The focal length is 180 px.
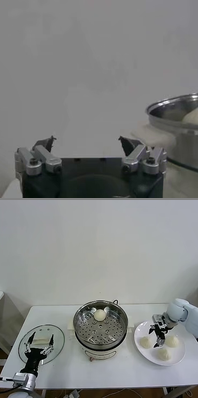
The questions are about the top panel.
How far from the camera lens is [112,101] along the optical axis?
65.5 centimetres

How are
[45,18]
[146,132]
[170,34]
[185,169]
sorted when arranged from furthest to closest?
[170,34] → [45,18] → [146,132] → [185,169]

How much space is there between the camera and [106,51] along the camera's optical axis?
626 mm

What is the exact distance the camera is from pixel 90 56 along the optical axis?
619 mm

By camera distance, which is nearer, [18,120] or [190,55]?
[18,120]

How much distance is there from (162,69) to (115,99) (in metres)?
0.20

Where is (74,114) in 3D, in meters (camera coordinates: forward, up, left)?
(0.637, -0.058, 0.092)

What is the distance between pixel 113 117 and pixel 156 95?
179 mm

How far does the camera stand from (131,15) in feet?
2.04

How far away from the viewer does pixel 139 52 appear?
0.65 metres

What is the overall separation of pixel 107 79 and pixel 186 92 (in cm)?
30.5

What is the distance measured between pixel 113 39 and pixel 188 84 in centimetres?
32.7

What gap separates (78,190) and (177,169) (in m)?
0.22

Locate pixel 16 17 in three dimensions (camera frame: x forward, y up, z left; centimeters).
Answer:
(55.9, 27.2, 27.5)

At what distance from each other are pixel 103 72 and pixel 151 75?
176mm

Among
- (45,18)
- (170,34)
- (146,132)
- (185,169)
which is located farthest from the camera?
(170,34)

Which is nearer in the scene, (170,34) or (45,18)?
(45,18)

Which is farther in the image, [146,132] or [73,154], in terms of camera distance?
[73,154]

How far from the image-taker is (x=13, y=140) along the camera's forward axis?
61.2 cm

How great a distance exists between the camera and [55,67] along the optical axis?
0.60 metres

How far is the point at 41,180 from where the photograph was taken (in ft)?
0.43

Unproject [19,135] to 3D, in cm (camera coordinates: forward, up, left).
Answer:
(61.3, -13.2, 28.9)

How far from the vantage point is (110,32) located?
24.37 inches
